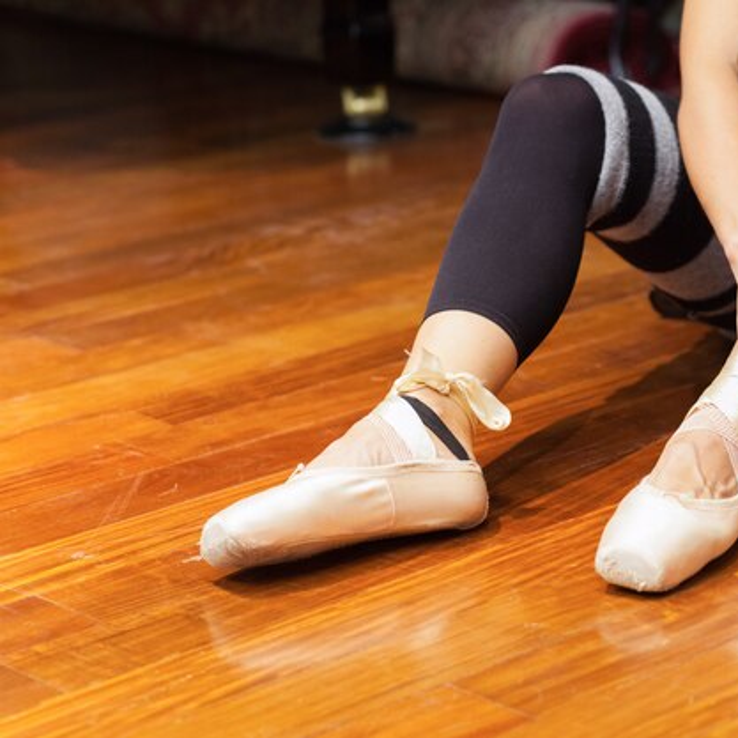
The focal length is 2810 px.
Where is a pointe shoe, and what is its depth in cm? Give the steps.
Location: (367, 487)
Opposite edges: (207, 561), (508, 413)
Apparent size = sqrt((508 - 207)**2 + (561 - 413)**2) = 335 px
Physical size ~ 25.0 cm
Distance from the camera = focal length * physical size / apparent size = 2810 * 25.0 / 335 = 209.7 cm
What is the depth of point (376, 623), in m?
2.02
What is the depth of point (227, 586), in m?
2.09
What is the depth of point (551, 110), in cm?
226.9
